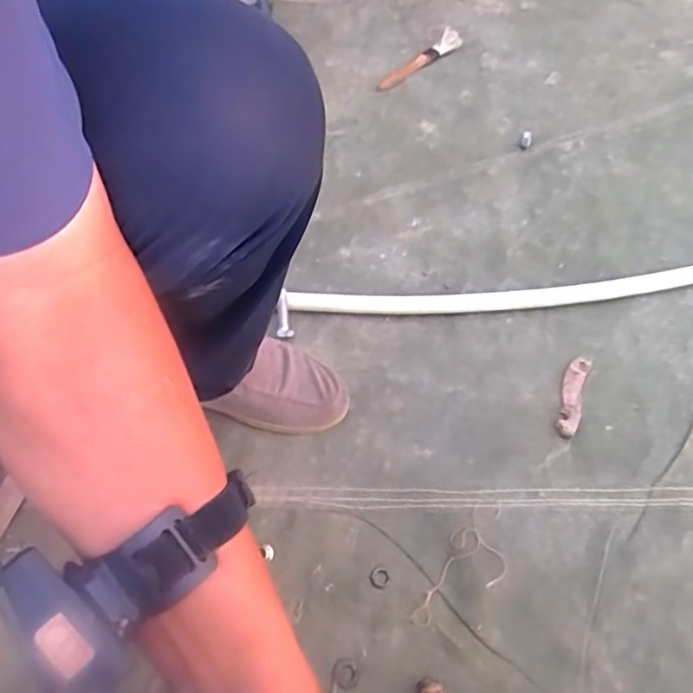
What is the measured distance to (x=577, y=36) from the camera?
0.930 m

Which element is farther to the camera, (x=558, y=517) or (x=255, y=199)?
(x=558, y=517)

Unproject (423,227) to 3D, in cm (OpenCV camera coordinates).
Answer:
(10.0, -15.5, 80.9)

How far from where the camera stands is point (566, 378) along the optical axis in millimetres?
683

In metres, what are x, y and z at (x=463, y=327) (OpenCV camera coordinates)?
(0.137, -0.022, 0.729)

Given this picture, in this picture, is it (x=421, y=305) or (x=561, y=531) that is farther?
(x=421, y=305)

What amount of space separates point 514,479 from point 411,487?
106mm

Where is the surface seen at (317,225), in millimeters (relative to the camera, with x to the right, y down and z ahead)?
(-38, -158, 813)

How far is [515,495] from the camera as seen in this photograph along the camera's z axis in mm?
625

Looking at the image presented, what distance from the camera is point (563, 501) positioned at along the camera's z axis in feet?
2.037

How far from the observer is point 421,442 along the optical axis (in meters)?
0.666

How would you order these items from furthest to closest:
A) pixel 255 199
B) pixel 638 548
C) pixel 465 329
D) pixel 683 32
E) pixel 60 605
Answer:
pixel 683 32
pixel 465 329
pixel 638 548
pixel 255 199
pixel 60 605

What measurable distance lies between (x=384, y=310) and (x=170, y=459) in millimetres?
481

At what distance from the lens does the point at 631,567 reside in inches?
23.09

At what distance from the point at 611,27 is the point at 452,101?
277 mm

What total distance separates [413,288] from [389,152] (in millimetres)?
244

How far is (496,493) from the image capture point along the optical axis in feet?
2.057

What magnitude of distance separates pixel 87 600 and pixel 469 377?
1.645 feet

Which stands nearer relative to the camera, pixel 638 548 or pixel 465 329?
pixel 638 548

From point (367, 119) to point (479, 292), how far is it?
1.143 feet

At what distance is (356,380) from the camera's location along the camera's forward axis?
699 mm

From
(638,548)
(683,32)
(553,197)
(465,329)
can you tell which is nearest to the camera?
(638,548)

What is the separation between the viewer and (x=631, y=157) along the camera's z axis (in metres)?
0.821
